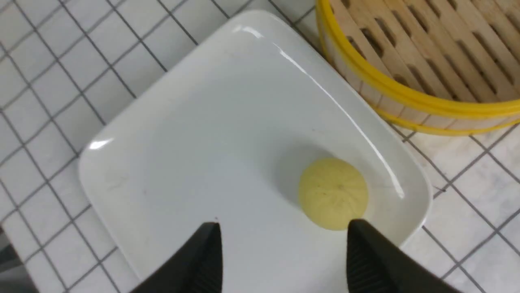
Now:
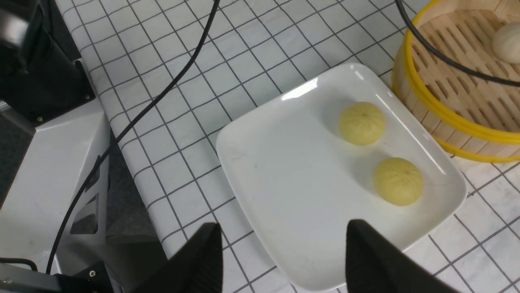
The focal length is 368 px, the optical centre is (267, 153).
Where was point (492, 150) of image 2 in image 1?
[466, 124]
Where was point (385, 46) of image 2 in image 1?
out of view
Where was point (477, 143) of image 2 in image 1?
[443, 121]
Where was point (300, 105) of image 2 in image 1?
[192, 88]
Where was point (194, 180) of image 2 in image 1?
[71, 221]
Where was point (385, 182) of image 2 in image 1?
[308, 206]
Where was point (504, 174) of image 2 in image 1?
[490, 151]
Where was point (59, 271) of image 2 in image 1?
out of view
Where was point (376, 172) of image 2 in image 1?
[297, 188]
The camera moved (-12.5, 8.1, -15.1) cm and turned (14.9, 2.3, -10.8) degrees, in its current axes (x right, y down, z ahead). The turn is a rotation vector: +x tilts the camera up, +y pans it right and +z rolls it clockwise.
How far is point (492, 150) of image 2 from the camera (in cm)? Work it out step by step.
Same point in image 1: (466, 124)
Lens distortion: small
Corrected for the turn = (466, 124) rotated by (-14.9, -2.3, 10.8) degrees = (445, 257)
Shift in y = 257 − 150 = 107 px
Pixels from centre = 257 − 153 = 104 px
Depth = (focal length × move down − pixels from centre × move ahead) / shift = (368 × 8.1 − 104 × (-15.1)) / 107 = (2980.8 − (-1570.4)) / 107 = 4551.2 / 107 = 42.5 cm
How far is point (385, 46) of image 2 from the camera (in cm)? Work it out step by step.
Same point in image 1: out of view, so can't triangulate
Depth ≈ 53.8 cm
